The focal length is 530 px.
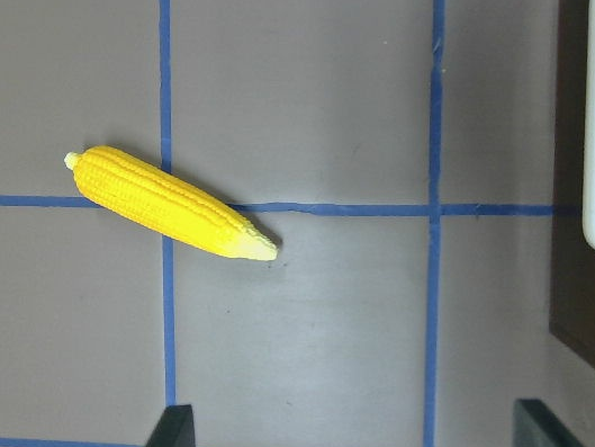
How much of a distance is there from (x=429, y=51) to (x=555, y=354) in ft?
0.953

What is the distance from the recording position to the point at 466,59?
43.4 cm

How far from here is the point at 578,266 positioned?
0.400 metres

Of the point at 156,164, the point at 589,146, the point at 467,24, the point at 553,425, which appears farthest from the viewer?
the point at 156,164

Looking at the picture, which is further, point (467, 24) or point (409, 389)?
point (409, 389)

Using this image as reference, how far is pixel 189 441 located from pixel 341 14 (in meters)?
0.384

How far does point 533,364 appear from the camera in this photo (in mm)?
470

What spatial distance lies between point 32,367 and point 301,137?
1.110 feet

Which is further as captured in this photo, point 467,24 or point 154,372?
point 154,372

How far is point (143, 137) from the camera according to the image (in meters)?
0.467

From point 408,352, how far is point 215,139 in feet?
0.851

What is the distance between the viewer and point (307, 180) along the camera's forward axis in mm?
461

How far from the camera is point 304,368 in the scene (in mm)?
489

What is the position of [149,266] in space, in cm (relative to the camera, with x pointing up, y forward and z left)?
(-3.9, 48.5, 13.5)

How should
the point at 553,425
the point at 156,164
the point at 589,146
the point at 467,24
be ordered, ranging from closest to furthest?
the point at 553,425, the point at 589,146, the point at 467,24, the point at 156,164

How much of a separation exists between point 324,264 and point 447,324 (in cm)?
12.4

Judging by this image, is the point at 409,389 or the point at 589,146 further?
the point at 409,389

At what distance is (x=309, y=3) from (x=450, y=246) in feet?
0.783

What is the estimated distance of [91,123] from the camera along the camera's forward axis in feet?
1.537

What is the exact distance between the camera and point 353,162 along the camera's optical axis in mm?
455

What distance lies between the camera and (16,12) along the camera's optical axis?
459mm

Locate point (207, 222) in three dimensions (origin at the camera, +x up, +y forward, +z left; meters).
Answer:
(0.001, 0.424, 0.072)

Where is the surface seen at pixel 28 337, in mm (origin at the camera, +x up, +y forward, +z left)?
(-108, 506, 255)
